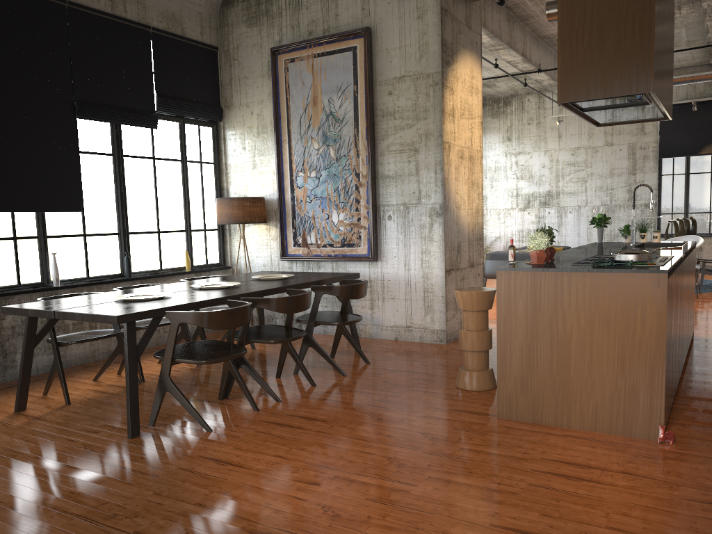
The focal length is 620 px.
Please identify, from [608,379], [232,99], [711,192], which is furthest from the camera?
[711,192]

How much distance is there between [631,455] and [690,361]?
3139mm

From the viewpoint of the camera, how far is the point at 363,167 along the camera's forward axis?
333 inches

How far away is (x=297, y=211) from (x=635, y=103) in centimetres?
524

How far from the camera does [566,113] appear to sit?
16.6 m

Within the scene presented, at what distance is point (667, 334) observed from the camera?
4.47m

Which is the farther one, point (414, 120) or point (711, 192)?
point (711, 192)

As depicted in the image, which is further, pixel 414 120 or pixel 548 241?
pixel 414 120

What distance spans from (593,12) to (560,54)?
0.35 metres

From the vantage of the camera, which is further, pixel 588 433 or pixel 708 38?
pixel 708 38

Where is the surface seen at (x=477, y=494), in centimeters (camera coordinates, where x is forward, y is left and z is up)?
(375, -74, -126)

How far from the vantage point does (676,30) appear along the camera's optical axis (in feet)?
40.7

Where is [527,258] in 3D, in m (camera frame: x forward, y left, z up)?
(13.65, -3.80, 0.63)

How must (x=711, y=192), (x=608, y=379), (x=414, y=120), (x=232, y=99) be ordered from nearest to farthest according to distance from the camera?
(x=608, y=379) < (x=414, y=120) < (x=232, y=99) < (x=711, y=192)

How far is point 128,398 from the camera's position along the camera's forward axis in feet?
16.2

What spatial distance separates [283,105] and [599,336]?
6.07m

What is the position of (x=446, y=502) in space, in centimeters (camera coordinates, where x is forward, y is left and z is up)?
(365, -53, -128)

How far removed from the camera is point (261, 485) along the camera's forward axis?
13.0 ft

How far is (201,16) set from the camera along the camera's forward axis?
925 centimetres

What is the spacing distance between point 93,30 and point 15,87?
138 centimetres

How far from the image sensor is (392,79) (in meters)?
8.15

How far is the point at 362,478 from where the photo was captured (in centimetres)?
403

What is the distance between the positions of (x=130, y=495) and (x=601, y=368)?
3.44m
